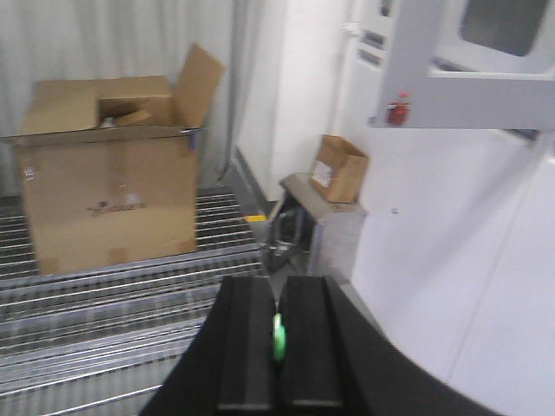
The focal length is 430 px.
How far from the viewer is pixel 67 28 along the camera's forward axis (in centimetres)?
160.8

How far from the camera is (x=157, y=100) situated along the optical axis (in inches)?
64.07

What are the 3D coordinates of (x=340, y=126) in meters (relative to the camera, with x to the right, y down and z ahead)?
(0.262, -0.272, 1.754)

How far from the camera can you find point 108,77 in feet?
5.71

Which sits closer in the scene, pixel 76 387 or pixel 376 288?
pixel 76 387

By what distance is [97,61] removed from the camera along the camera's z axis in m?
1.70

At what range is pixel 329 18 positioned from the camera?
5.547ft

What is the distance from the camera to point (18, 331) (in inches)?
49.34

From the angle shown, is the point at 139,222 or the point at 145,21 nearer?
the point at 139,222

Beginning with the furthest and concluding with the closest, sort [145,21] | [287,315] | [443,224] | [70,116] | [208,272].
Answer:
[145,21]
[208,272]
[70,116]
[443,224]
[287,315]

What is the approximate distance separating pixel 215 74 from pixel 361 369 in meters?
1.28

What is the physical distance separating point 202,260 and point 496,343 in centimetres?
92.7

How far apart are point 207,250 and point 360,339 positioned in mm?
1474

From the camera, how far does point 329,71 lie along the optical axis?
5.893 feet

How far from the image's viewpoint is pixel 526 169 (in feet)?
2.98

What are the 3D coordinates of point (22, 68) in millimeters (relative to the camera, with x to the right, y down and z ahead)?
(-957, -472, 1626)

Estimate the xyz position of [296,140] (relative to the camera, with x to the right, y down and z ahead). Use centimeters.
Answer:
(8.9, -23.6, 192.6)

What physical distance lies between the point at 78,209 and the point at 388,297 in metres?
1.05

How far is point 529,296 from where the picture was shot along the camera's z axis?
3.031ft

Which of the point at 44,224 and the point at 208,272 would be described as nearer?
the point at 44,224

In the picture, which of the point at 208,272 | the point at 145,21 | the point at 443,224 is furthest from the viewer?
the point at 145,21

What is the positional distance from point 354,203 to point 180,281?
0.69m

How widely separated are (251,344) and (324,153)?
1550mm
